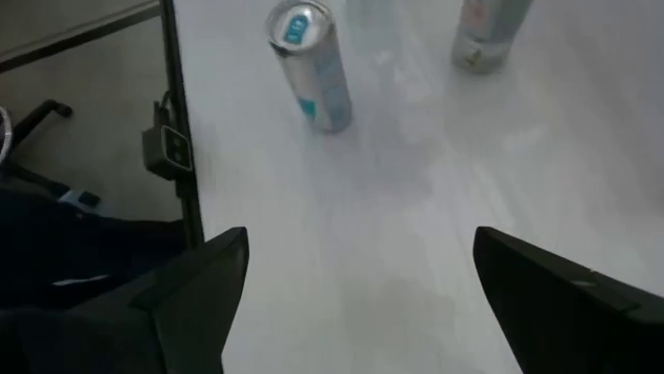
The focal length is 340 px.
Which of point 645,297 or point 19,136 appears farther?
point 19,136

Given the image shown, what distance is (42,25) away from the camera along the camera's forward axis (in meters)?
1.74

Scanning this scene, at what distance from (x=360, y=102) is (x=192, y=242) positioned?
0.24 m

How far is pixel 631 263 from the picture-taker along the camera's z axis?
0.29m

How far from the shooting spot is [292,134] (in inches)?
15.33

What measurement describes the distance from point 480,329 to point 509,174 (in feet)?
0.49

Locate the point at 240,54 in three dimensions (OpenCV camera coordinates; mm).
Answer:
(-117, -170, 437)

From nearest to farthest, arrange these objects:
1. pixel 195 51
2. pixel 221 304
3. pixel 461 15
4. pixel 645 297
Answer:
1. pixel 645 297
2. pixel 221 304
3. pixel 461 15
4. pixel 195 51

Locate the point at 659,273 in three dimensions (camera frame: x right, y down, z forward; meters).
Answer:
(0.277, 0.073, 0.285)

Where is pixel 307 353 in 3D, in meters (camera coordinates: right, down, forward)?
(-0.023, 0.156, 0.319)

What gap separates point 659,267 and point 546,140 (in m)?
0.14

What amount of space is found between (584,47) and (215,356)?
0.44 meters

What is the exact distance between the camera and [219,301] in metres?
0.08

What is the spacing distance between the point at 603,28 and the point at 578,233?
0.22 meters

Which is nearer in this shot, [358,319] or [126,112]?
[358,319]

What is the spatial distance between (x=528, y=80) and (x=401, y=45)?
0.14m

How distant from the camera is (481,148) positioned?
0.34m

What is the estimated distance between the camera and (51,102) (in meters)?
1.52

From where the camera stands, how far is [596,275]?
74 millimetres

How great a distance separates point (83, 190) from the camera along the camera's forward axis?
56.12 inches

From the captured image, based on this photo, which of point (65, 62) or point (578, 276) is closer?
point (578, 276)

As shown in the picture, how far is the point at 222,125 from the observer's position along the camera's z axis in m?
0.41

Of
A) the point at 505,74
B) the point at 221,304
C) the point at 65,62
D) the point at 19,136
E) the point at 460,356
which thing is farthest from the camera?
the point at 65,62
